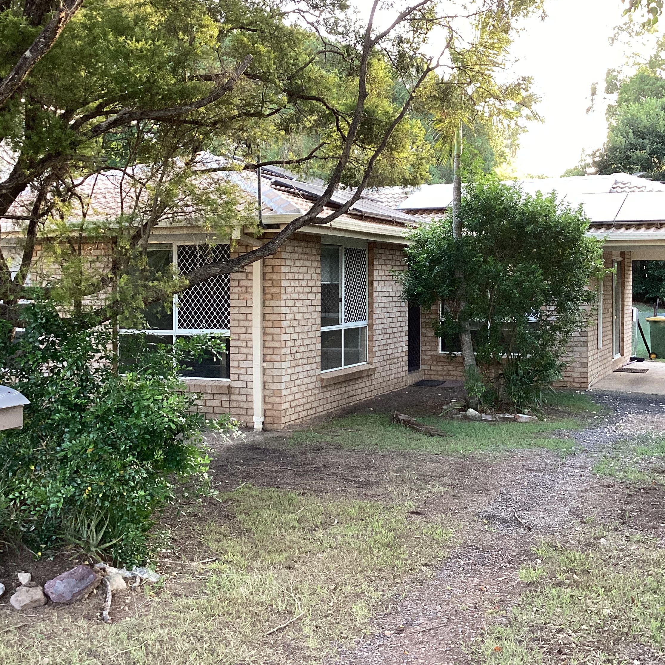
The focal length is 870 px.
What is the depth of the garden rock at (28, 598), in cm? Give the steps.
Endpoints: (9, 599), (46, 599)
Physical size: about 19.9 cm
Size in the image = 46 - 9 = 37 px
Distance from the camera = focal length * physical size / size in the image = 870 * 19.9 / 37 = 467.9 cm
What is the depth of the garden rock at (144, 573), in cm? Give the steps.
Endpoints: (133, 567), (158, 580)
Physical size: about 16.4 cm
Size in the image = sqrt((158 - 133)^2 + (580 - 567)^2) = 28 px
Distance from the camera = focal length * physical size / size in the image = 870 * 16.4 / 28 = 509.6 cm
